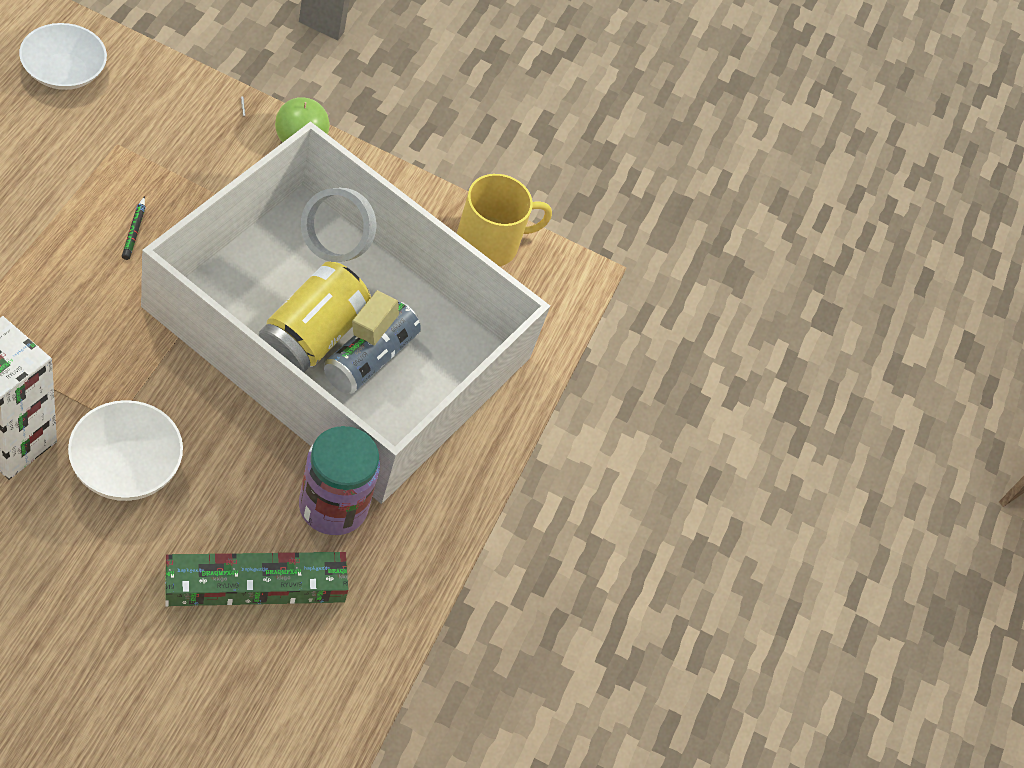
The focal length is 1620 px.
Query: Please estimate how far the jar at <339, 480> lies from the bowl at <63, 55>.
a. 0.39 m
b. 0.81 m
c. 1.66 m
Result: b. 0.81 m
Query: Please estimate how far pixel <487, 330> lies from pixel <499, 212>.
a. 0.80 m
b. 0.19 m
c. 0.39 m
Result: b. 0.19 m
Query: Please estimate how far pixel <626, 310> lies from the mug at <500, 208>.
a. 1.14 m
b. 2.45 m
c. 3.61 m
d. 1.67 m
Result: a. 1.14 m
